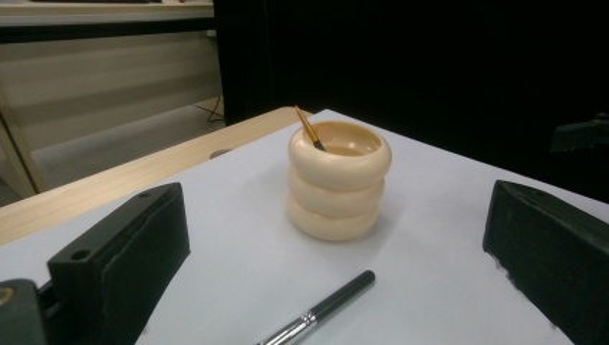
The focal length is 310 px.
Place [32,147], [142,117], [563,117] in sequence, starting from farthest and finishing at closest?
[142,117], [32,147], [563,117]

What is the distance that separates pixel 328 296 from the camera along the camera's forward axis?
0.26 metres

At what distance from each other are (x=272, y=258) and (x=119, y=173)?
271 mm

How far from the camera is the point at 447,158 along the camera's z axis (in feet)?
1.62

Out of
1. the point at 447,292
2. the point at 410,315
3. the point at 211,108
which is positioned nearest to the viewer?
the point at 410,315

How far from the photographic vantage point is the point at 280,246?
311mm

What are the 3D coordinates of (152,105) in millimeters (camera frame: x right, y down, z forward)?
(-731, -324, 1496)

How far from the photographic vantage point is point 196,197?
366 mm

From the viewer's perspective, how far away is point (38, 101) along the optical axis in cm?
115.3

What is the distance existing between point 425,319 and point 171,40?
1578 mm

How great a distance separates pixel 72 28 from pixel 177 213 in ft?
3.42

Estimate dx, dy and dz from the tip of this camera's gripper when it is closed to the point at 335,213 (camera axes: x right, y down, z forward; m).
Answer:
(0.020, 0.031, 0.184)

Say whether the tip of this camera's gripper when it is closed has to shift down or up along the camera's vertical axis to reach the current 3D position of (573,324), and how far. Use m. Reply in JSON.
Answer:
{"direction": "down", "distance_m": 0.023}

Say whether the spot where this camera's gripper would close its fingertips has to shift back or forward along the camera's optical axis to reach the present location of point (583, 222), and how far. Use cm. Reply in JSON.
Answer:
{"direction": "back", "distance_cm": 5.2}

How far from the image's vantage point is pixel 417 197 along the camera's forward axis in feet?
1.32

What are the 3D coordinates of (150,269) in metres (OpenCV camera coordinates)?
(-0.033, 0.021, 0.067)

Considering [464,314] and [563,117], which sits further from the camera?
[563,117]

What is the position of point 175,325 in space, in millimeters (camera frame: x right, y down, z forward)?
(-97, 115, 234)

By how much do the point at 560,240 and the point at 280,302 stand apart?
229 millimetres

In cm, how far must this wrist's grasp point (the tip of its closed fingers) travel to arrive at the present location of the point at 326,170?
16.3

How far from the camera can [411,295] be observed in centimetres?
27.5

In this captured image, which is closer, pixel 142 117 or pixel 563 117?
pixel 563 117

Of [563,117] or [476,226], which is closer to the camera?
[476,226]

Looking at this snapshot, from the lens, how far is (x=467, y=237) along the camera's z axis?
0.34 metres

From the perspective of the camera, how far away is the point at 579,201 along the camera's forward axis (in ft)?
1.37

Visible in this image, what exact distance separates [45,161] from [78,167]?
0.393 ft

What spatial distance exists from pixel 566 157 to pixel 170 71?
5.080 ft
